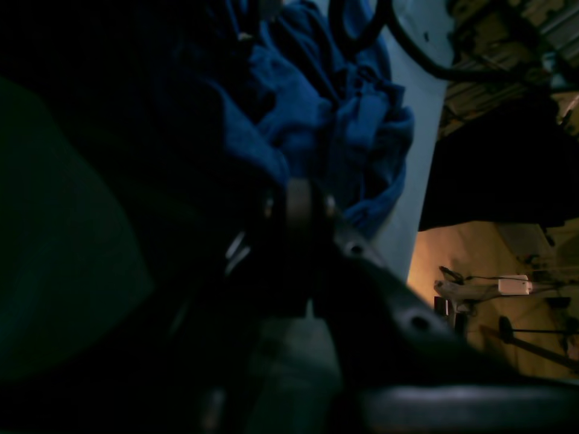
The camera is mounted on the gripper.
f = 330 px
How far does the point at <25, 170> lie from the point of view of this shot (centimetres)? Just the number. 15.7
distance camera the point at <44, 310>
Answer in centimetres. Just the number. 15.3
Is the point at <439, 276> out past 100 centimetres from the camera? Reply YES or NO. YES.
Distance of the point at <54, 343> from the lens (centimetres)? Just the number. 15.3
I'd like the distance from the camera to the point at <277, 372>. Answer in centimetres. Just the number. 22.7
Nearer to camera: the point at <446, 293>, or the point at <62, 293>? point at <62, 293>
